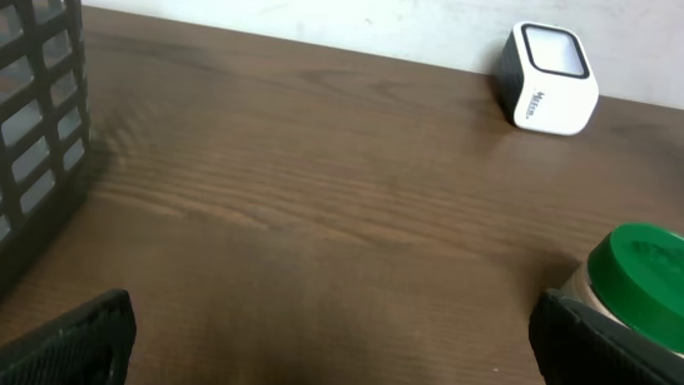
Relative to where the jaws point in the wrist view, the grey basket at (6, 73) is 30 mm up.
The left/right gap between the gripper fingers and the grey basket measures 146 mm to the left.
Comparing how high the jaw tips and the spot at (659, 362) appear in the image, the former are higher.
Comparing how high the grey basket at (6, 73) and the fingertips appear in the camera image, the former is higher.
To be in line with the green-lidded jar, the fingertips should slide 156 mm to the right.
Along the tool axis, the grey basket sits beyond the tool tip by 110 mm.
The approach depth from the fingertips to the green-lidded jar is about 80 mm.
